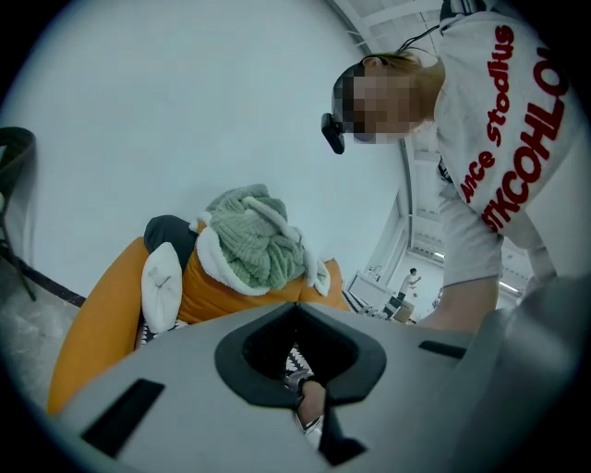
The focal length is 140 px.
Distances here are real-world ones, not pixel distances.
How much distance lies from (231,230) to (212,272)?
5.16 inches

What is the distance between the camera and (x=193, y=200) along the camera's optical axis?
475 millimetres

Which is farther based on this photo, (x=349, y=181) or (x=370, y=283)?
(x=370, y=283)

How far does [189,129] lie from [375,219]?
1.859 m

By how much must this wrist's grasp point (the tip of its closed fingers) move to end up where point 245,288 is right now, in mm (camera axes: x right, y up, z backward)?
(-159, -113, -293)

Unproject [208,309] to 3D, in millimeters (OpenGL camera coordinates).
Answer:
(-283, -246, -387)

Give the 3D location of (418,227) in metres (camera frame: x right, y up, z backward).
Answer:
(3.809, 0.216, -3.439)

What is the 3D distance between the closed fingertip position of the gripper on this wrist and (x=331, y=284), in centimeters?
89.5

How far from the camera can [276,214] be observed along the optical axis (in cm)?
48.3

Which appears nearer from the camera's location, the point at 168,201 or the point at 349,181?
the point at 168,201

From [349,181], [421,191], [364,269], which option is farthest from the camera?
[421,191]

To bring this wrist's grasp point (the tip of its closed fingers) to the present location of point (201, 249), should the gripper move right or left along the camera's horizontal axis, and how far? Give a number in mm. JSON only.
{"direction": "left", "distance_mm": 273}

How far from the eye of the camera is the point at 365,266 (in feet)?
6.153

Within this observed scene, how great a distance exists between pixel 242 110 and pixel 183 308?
793 millimetres

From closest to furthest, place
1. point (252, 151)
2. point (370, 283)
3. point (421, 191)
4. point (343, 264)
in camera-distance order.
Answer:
point (252, 151) → point (343, 264) → point (370, 283) → point (421, 191)

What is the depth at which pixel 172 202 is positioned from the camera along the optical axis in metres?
0.427

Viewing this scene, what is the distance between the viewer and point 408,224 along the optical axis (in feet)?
11.272

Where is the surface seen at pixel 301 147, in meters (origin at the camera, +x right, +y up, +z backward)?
(0.040, 0.474, -0.685)

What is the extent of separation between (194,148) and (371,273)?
227.4cm

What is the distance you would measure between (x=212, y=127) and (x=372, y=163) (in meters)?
1.364

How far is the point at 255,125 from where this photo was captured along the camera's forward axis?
513mm

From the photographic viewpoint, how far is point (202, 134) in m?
0.410

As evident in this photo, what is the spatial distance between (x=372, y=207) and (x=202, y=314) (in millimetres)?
1689

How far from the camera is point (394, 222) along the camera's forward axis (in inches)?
114.73

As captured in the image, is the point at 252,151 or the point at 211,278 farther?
the point at 252,151

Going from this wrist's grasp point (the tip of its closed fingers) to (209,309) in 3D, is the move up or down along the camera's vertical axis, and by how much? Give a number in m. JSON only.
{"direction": "down", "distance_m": 0.196}

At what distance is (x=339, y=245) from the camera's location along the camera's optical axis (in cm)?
120.5
